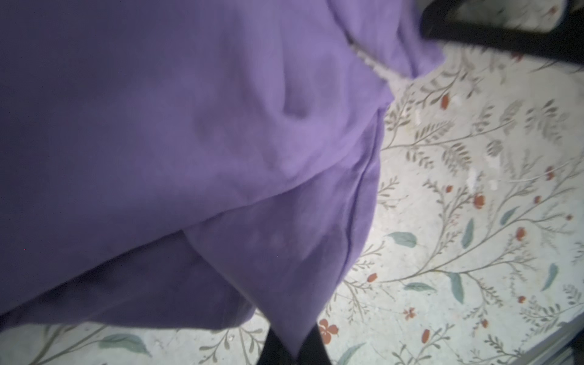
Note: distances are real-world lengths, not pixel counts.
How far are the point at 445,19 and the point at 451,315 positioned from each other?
19.9 cm

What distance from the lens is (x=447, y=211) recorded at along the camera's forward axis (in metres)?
0.157

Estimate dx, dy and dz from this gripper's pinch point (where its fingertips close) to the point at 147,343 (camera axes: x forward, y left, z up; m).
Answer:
(0.022, 0.081, -0.035)

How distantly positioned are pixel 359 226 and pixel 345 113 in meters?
0.064

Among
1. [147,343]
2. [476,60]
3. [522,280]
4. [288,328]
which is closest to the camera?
[288,328]

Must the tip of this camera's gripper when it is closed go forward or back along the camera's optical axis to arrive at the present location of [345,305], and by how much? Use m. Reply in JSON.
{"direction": "forward", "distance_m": 0.049}

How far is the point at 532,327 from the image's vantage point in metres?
0.190

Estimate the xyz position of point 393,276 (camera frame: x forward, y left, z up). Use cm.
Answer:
(15.0, -7.5, -6.4)

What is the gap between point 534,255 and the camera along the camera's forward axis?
183mm

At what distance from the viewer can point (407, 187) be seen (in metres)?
0.147

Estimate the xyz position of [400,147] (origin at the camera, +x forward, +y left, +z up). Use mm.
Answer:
(143, -76, 23)

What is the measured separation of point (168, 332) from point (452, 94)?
0.783ft

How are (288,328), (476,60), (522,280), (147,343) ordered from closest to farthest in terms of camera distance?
(288,328) < (147,343) < (476,60) < (522,280)

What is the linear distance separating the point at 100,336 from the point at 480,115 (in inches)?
11.15

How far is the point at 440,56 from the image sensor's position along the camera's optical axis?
0.467 feet

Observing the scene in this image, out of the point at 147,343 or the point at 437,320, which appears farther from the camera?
the point at 437,320

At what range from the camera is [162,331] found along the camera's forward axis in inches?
4.62

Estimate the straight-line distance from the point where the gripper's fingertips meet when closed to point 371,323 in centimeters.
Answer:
9.2

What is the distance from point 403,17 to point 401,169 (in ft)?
0.297

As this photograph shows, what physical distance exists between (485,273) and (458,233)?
1.83 inches

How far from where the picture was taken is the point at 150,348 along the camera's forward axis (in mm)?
116

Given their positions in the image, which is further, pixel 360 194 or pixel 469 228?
pixel 469 228

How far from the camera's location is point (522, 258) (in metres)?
0.179

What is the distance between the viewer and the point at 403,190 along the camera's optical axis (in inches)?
5.77

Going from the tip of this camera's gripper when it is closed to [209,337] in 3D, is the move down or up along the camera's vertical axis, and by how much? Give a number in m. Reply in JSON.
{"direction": "down", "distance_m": 0.037}

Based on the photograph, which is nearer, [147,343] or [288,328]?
[288,328]

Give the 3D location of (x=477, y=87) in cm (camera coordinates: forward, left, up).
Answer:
(15.5, -14.1, 6.8)
